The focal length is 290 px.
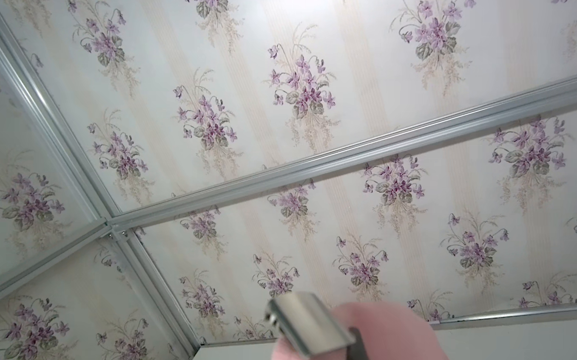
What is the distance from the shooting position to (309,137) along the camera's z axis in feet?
1.808

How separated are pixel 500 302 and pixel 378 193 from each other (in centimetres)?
33.5

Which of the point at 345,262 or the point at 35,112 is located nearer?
the point at 345,262

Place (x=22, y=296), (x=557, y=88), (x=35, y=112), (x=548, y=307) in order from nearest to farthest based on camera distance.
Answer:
(x=557, y=88)
(x=548, y=307)
(x=22, y=296)
(x=35, y=112)

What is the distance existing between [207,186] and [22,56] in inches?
16.90

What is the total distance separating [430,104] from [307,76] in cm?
21.9

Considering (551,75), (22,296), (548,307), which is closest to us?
(551,75)

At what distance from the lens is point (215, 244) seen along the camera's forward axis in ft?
2.378

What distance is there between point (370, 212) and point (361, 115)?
7.33 inches

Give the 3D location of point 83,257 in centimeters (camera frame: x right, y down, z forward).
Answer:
(-43.9, 15.9, 71.3)

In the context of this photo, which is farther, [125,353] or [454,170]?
[125,353]

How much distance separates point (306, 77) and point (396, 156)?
0.696ft

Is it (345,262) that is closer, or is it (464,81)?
(464,81)

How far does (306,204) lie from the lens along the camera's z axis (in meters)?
0.608

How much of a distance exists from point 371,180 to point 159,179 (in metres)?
0.474

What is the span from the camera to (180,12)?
54.5 centimetres

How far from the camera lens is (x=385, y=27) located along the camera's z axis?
43.8 cm

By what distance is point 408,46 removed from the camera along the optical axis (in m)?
0.435

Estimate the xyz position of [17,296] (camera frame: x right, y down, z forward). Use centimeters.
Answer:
(-48.5, 20.0, 61.3)

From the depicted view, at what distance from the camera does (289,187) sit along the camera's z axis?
1.993 feet

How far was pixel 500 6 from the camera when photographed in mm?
372

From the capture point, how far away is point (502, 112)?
1.243 feet

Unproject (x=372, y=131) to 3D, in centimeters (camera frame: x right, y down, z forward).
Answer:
(15.6, -8.3, 50.5)
